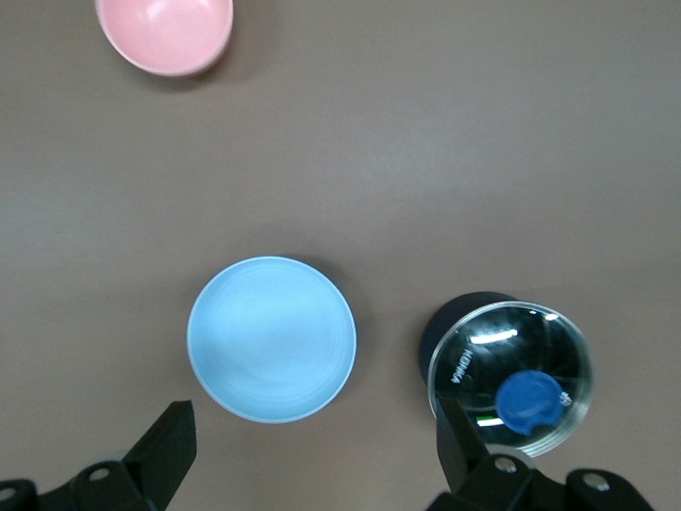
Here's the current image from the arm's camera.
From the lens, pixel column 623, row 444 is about 51.1 cm away.
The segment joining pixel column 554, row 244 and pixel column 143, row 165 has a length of 49.1 cm.
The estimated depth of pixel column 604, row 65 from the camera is 45.9 cm.
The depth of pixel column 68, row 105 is 46.6 cm.
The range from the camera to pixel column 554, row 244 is 48.4 cm.
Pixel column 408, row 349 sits 50.1 cm from the camera.
